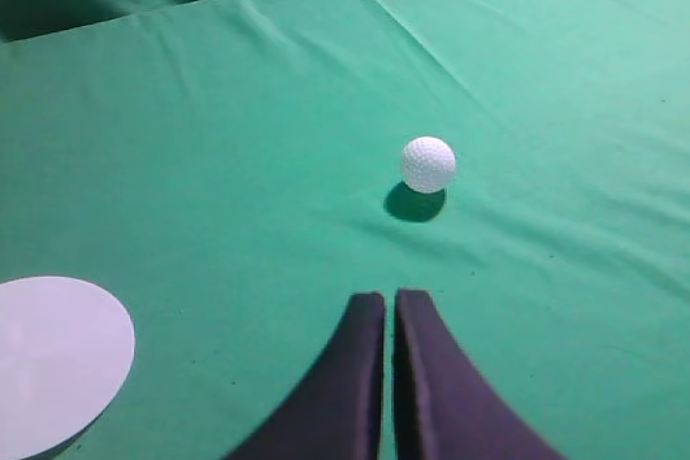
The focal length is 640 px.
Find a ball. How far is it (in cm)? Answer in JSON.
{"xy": [428, 160], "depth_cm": 43.9}
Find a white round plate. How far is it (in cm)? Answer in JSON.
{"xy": [50, 339], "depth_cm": 37.0}
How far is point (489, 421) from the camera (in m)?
0.077
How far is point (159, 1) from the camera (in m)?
0.722
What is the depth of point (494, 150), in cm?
50.1
